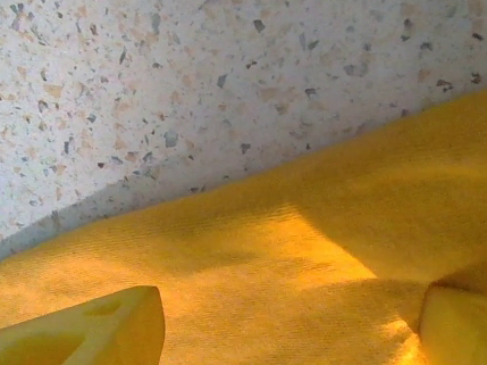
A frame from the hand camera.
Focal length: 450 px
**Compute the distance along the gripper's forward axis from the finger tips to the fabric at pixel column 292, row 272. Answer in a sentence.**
Along the tool axis, the fabric at pixel column 292, row 272 sits beyond the tool tip by 0.9 centimeters.

